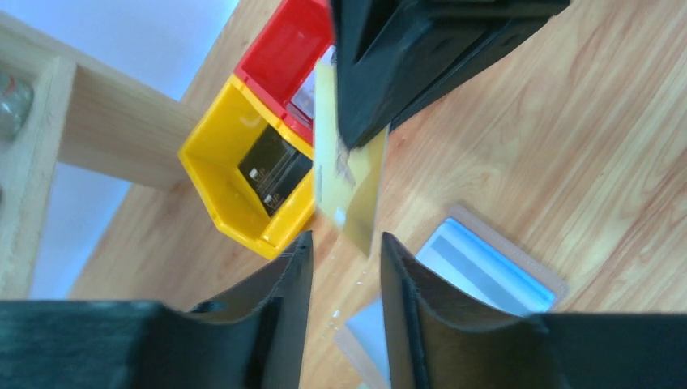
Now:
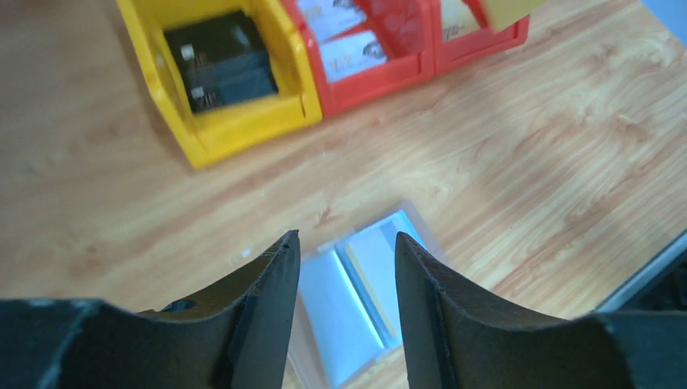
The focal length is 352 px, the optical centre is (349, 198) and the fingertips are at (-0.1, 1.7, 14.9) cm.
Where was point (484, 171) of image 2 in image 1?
[535, 126]
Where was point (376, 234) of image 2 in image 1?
[430, 255]
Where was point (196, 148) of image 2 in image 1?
[264, 247]
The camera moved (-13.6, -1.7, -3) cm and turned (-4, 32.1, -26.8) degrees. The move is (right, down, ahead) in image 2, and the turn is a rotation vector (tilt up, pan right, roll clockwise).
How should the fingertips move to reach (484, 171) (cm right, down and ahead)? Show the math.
Same point in image 1: (535, 126)
Lens distortion: small
Without the rotation = (535, 126) rotated by (4, -32.1, 26.8) degrees = (346, 150)
Parallax in x = 346 − 484 = -138 px
Pixels from centre = 346 − 349 = -3 px
Depth = (focal length × move right − pixels from centre × move ahead) ÷ parallax = (352 × (-13.6) − (-3) × (-3)) ÷ (-138) = (-4787.2 − 9) ÷ (-138) = -4796.2 ÷ (-138) = 34.8 cm
Right of the camera = (x − centre x) × depth ÷ focal length = (484 − 349) × 34.8 ÷ 352 = 13.3 cm
Down from the camera = (y − centre y) × depth ÷ focal length = (171 − 198) × 34.8 ÷ 352 = -2.7 cm
Offset = (right, down, depth) − fingertips = (13.3, -2.7, 34.8) − (-0.1, 1.7, 14.9) = (13.4, -4.4, 19.9) cm
Would closing now pinch that exact spot? no
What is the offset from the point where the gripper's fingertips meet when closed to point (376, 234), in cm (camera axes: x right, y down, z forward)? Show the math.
Same point in image 1: (430, 255)
Lens distortion: small
Without the rotation = (430, 255) rotated by (4, -32.1, 26.8) degrees = (203, 216)
Parallax in x = 203 − 376 = -173 px
Pixels from centre = 203 − 349 = -146 px
Depth = (focal length × move right − pixels from centre × move ahead) ÷ parallax = (352 × (-13.6) − (-146) × (-3)) ÷ (-173) = (-4787.2 − 438) ÷ (-173) = -5225.2 ÷ (-173) = 30.2 cm
Right of the camera = (x − centre x) × depth ÷ focal length = (376 − 349) × 30.2 ÷ 352 = 2.3 cm
Down from the camera = (y − centre y) × depth ÷ focal length = (234 − 198) × 30.2 ÷ 352 = 3.1 cm
Offset = (right, down, depth) − fingertips = (2.3, 3.1, 30.2) − (-0.1, 1.7, 14.9) = (2.4, 1.4, 15.3) cm
Would closing now pinch that exact spot? no
